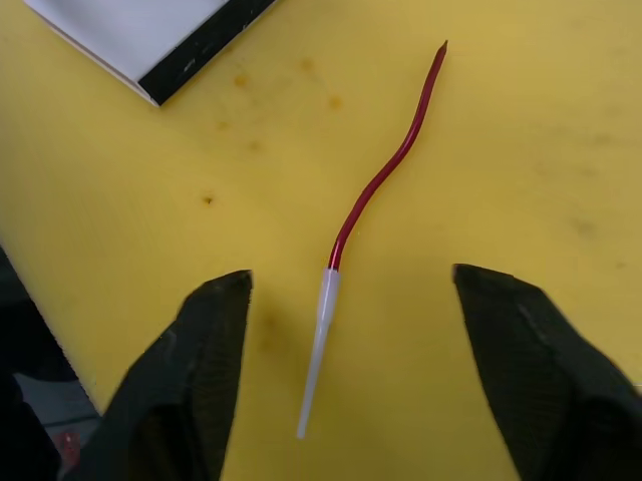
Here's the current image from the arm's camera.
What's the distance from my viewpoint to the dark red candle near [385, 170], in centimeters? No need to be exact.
Roughly 12 cm.
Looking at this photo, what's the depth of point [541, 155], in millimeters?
Roughly 129 mm.
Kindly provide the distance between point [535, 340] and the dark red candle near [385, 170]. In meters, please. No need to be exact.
Roughly 0.07 m.
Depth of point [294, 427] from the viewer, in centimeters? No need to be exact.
Roughly 10 cm.
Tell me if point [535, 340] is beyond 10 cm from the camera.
Nope.
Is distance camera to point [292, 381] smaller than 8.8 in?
Yep.
